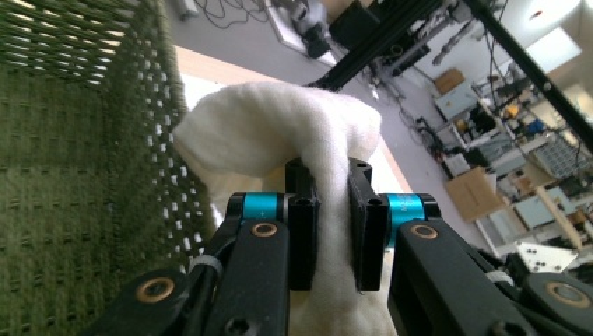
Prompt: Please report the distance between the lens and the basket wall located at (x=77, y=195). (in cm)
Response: 21.3 centimeters

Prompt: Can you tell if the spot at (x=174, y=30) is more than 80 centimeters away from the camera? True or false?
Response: true

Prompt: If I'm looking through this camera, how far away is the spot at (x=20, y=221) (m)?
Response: 0.185 meters

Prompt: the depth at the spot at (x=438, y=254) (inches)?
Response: 2.4 inches

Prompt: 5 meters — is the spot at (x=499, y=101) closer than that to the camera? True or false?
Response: true

